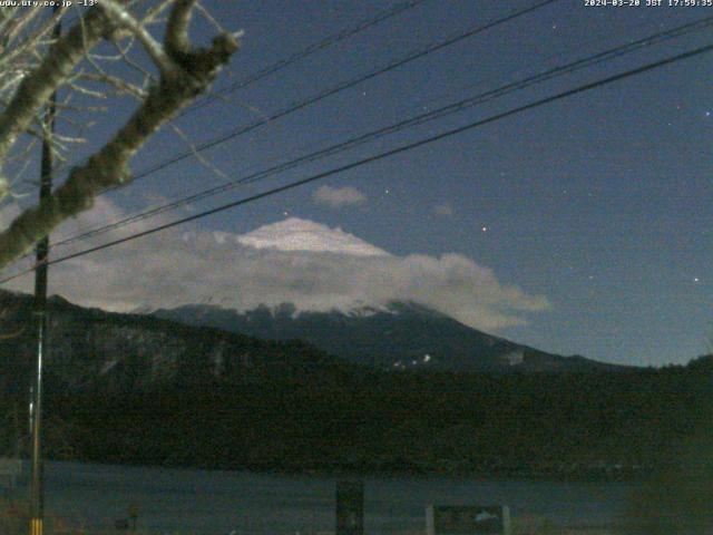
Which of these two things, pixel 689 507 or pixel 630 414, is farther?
pixel 630 414

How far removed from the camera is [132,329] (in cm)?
7650

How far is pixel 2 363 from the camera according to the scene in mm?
51188

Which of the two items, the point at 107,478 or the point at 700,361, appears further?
the point at 700,361

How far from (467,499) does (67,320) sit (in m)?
31.6

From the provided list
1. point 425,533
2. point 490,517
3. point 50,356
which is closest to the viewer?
point 490,517

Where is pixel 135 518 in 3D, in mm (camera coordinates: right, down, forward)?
(-5042, 5727, 25172)

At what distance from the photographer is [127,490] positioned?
46.0m

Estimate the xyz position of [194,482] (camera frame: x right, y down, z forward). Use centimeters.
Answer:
(-808, 1069, 5506)

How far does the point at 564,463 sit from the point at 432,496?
33306mm

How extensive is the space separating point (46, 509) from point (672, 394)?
55.3 meters

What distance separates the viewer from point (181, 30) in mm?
4980

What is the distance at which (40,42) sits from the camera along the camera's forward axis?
7.87 m

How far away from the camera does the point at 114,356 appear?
76.6 metres

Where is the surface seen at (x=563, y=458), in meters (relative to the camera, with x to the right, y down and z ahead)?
(14.19, 13.12, 75.81)

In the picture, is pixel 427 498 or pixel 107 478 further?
pixel 107 478

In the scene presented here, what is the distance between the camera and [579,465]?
69375mm

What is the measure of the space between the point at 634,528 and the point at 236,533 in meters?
10.4

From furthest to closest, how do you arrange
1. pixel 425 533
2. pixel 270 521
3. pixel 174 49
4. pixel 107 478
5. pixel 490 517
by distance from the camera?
1. pixel 107 478
2. pixel 270 521
3. pixel 425 533
4. pixel 490 517
5. pixel 174 49

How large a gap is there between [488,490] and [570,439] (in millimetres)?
35527

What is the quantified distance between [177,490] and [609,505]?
60.7ft

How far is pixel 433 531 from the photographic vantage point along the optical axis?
17109mm

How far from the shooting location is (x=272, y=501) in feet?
131
